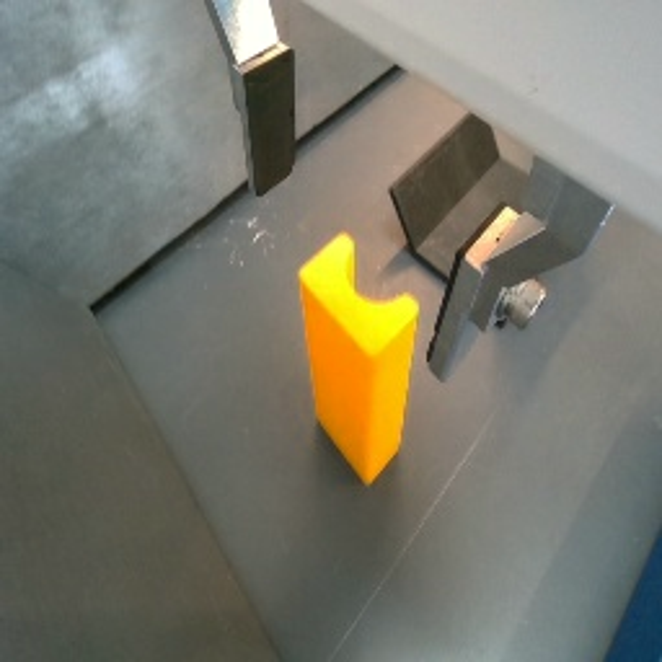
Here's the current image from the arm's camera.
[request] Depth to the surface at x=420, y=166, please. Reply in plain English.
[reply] Close to 311 millimeters.
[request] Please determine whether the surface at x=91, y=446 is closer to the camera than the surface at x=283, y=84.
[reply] no
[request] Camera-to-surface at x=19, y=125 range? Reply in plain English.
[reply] Approximately 288 millimeters.
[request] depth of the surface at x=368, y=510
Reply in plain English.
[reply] The surface at x=368, y=510 sits about 230 millimeters away.
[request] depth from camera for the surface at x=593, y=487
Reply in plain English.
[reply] I'd say 228 millimeters.
